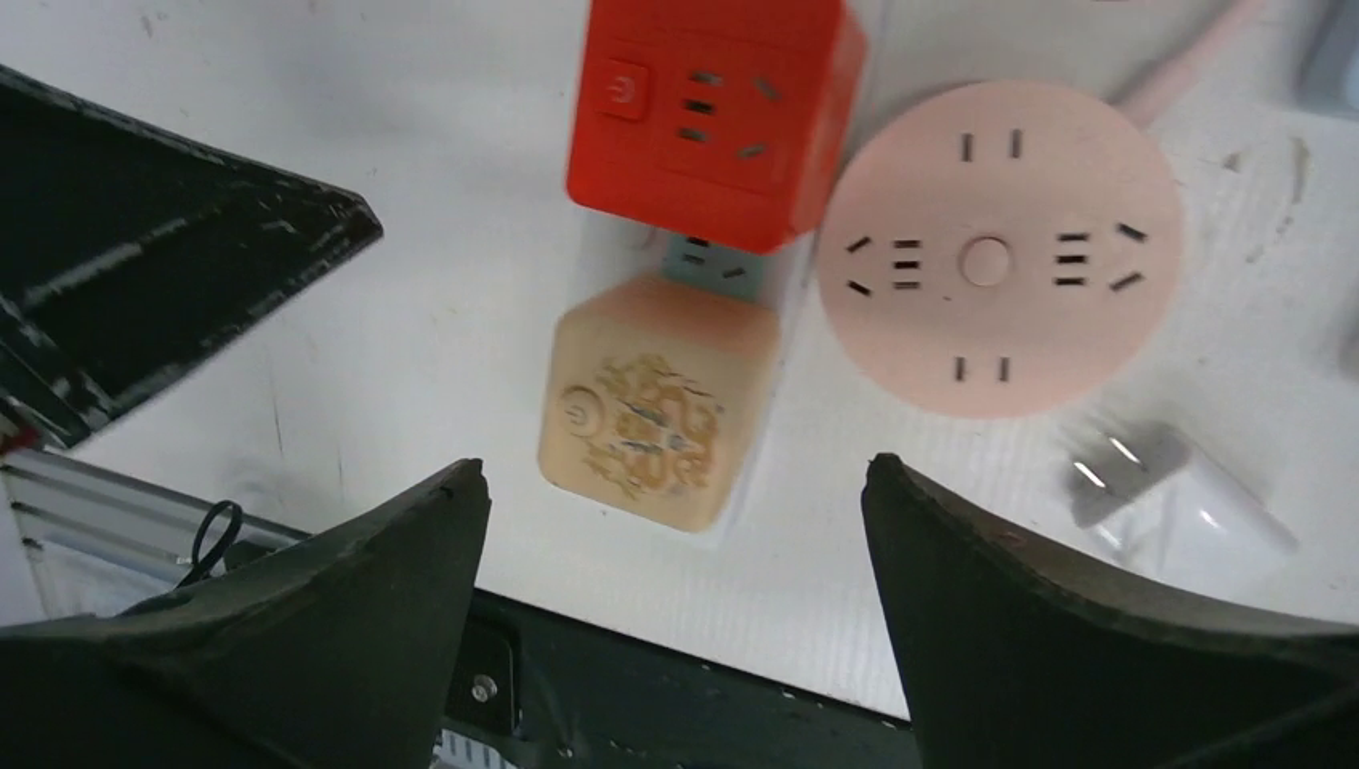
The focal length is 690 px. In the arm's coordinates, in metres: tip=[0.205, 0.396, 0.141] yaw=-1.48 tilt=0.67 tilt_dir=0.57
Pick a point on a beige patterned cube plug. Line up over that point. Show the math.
Beige patterned cube plug: pixel (656, 401)
Going straight down, the gripper lands at: (727, 417)
Offset right in the image: about -0.019 m
Offset up in the image: about 0.004 m
Image right, in the arm's axes = (cos(yaw), sin(yaw)) = (cos(-1.48), sin(-1.48)) = (0.091, -0.996)
Image up, in the arm's axes = (-sin(yaw), cos(yaw)) = (0.996, 0.091)
Move = offset right * image right + offset up * image up = -0.019 * (0.091, -0.996) + 0.004 * (0.996, 0.091) = (0.002, 0.019) m
New position = tip + move = (0.205, 0.396) + (0.002, 0.019) = (0.207, 0.415) m
Length of the move = sqrt(0.002^2 + 0.019^2) = 0.019 m
Lined up already (within 0.02 m)? 0.019 < 0.02, so yes
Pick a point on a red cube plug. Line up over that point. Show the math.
Red cube plug: pixel (705, 104)
Going straight down, the gripper lands at: (727, 417)
Offset right in the image: about -0.006 m
Offset up in the image: about 0.077 m
Image right, in the arm's axes = (cos(yaw), sin(yaw)) = (cos(-1.48), sin(-1.48)) = (0.091, -0.996)
Image up, in the arm's axes = (-sin(yaw), cos(yaw)) = (0.996, 0.091)
Move = offset right * image right + offset up * image up = -0.006 * (0.091, -0.996) + 0.077 * (0.996, 0.091) = (0.076, 0.013) m
New position = tip + move = (0.205, 0.396) + (0.076, 0.013) = (0.281, 0.409) m
Length of the move = sqrt(0.076^2 + 0.013^2) = 0.077 m
Lined up already (within 0.02 m)? 0.077 >= 0.02, so no
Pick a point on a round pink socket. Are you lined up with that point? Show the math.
Round pink socket: pixel (997, 249)
Going straight down, the gripper lands at: (727, 417)
Offset right in the image: about 0.064 m
Offset up in the image: about 0.040 m
Image right, in the arm's axes = (cos(yaw), sin(yaw)) = (cos(-1.48), sin(-1.48)) = (0.091, -0.996)
Image up, in the arm's axes = (-sin(yaw), cos(yaw)) = (0.996, 0.091)
Move = offset right * image right + offset up * image up = 0.064 * (0.091, -0.996) + 0.040 * (0.996, 0.091) = (0.046, -0.060) m
New position = tip + move = (0.205, 0.396) + (0.046, -0.060) = (0.251, 0.336) m
Length of the move = sqrt(0.046^2 + (-0.060)^2) = 0.076 m
Lined up (within 0.02 m)? 0.076 >= 0.02, so no
